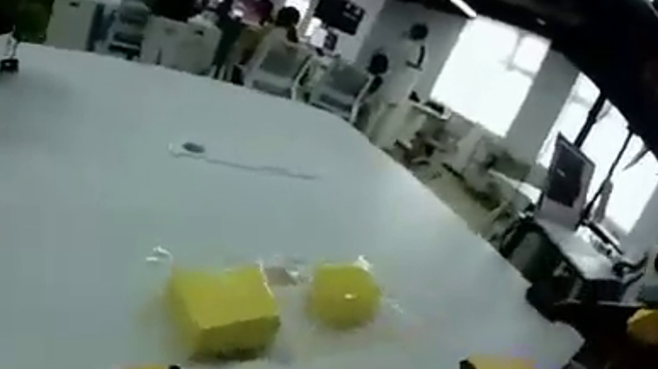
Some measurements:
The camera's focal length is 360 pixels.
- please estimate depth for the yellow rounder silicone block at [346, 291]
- 386 mm.
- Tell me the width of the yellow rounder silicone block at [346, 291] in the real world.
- 82 mm.
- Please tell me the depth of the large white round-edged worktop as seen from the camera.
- 260 mm.
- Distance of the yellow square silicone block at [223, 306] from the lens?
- 285 mm.
